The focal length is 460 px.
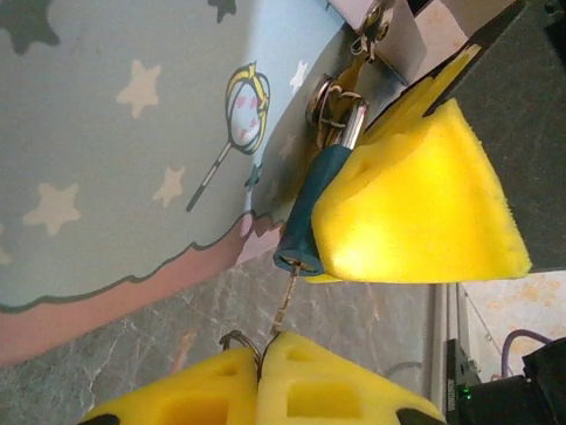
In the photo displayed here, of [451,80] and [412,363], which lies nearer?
[451,80]

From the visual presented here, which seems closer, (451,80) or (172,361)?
(451,80)

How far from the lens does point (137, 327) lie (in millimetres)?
178

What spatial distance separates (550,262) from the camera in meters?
0.09

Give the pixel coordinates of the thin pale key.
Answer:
[284, 302]

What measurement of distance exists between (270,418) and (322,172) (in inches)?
1.94

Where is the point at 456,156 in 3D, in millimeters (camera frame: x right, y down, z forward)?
(31, -10, 85)

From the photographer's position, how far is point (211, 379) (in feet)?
0.25

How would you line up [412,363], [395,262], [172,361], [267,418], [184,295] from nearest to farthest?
[267,418]
[395,262]
[172,361]
[184,295]
[412,363]

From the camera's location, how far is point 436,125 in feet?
0.28

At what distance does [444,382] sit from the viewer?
46.9cm

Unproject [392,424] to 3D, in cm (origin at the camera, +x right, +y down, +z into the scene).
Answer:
(1.4, 2.8, 6.3)

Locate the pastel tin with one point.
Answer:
(60, 128)

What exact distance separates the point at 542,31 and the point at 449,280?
0.189ft

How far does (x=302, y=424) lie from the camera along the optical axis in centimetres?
6.3

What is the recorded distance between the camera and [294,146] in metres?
0.10

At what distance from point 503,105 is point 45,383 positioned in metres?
0.14

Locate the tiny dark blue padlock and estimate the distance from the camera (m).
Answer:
(306, 210), 0.093 m

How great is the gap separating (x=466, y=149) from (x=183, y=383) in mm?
64

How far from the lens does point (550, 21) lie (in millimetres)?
104
